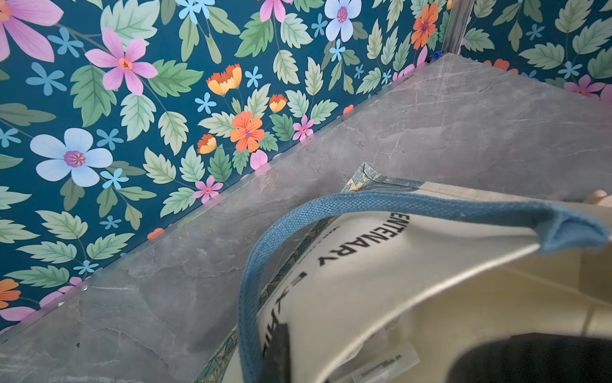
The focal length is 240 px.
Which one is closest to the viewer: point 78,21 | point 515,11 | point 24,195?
point 78,21

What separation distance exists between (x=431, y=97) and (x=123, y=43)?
0.586m

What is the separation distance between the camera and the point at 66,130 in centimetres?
31.8

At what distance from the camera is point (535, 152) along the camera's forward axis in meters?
0.440

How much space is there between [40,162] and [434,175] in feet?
1.987

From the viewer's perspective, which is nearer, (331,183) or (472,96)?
(331,183)

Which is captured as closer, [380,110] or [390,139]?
[390,139]

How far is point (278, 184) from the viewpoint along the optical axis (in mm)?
493

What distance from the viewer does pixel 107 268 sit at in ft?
1.436

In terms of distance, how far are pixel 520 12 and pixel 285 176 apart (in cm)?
60.1

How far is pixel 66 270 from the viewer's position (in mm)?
407

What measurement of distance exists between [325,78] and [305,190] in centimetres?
22.2

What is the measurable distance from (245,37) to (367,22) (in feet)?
0.845

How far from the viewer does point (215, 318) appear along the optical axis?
1.156ft

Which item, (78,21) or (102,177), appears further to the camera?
(102,177)

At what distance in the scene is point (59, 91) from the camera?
29.5 cm

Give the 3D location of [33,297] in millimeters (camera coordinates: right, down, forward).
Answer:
(-473, 172, 396)

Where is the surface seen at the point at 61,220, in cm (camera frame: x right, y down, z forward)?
(-38.9, 4.3, 36.8)

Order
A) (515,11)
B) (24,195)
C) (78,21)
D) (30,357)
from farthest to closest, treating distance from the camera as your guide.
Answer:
(515,11) → (30,357) → (24,195) → (78,21)

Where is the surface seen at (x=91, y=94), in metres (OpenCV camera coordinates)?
(-0.285, -0.121, 0.314)

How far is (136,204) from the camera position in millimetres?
422

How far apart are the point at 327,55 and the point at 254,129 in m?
0.198

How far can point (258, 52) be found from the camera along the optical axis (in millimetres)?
408
